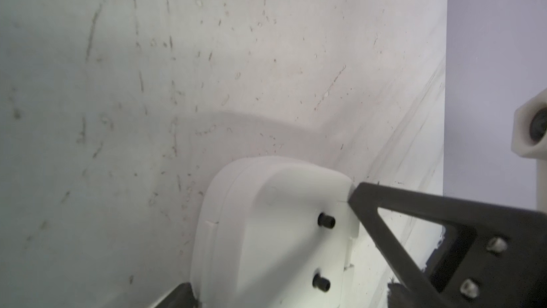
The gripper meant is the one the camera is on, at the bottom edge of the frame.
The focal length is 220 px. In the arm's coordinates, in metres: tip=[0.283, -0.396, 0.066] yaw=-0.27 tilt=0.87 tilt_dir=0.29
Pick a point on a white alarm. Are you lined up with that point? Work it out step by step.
White alarm: at (273, 250)
Spot straight below the gripper: (279, 288)
Error right in the image ≈ -0.004 m
Error up in the image ≈ 0.018 m
Image right, in the arm's axes = (cos(yaw), sin(yaw)) = (cos(-0.27), sin(-0.27)) = (0.964, -0.267)
Image up, in the arm's axes = (-sin(yaw), cos(yaw)) = (0.267, 0.964)
Move = error right * image right + error up * image up = -0.004 * (0.964, -0.267) + 0.018 * (0.267, 0.964) = (0.001, 0.018) m
Goal = tip + move = (0.283, -0.396) + (0.001, 0.018) = (0.284, -0.378) m
Distance to move = sqrt(0.001^2 + 0.018^2) = 0.018 m
Lined up (within 0.02 m)? 0.018 < 0.02, so yes
